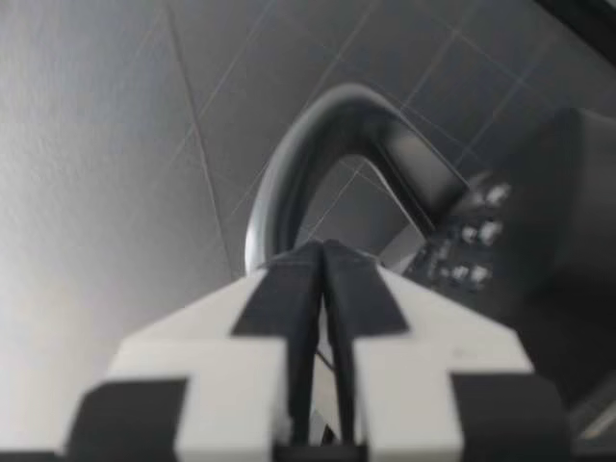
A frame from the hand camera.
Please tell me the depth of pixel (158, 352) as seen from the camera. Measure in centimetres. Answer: 6.5 cm
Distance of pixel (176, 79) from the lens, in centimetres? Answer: 35.7 cm
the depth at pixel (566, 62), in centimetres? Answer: 35.6 cm
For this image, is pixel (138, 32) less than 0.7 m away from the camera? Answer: yes
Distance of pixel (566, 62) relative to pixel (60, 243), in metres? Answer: 0.328 m
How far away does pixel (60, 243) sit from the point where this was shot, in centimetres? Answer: 38.9 cm
